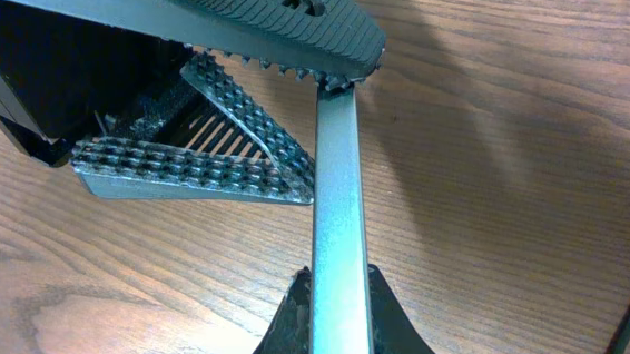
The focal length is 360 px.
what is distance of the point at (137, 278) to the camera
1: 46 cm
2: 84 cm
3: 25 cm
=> 3
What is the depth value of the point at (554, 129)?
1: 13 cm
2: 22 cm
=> 2
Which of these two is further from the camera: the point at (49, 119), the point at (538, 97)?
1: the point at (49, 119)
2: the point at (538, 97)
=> 2
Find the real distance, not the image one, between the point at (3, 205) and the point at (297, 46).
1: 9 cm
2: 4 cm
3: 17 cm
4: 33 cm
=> 4
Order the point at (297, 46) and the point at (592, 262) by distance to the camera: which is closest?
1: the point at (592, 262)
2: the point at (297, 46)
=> 2
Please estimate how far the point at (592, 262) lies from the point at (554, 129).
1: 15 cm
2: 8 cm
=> 2
